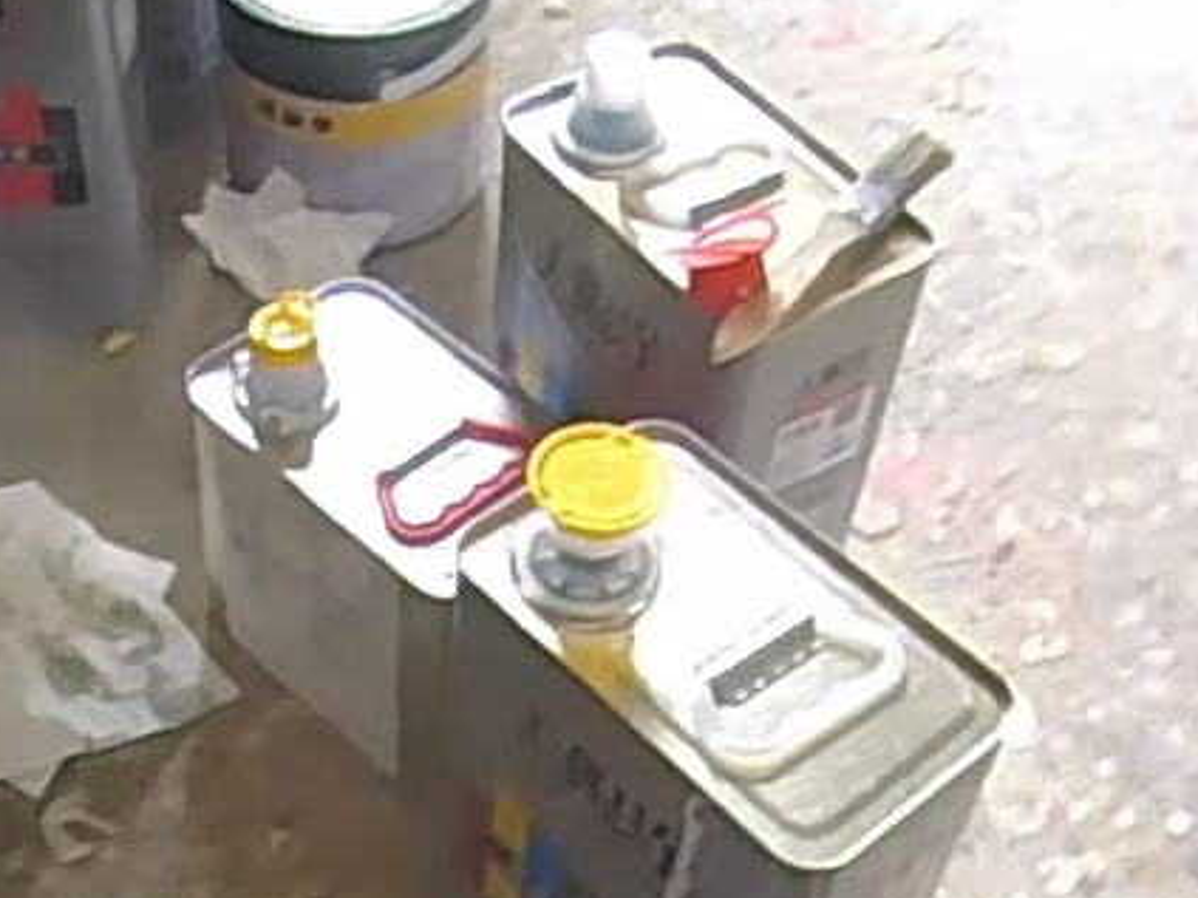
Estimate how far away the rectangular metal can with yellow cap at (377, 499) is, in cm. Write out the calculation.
Edge pixels: (374, 280), (377, 771)
True size ≈ 22.4 cm
Size in pixels = √((377 − 374)² + (771 − 280)²) = 491 px
Focal length ≈ 1890 px
Depth = focal length × true size / size in pixels = 1890 × 22.4 / 491 = 86.2 cm
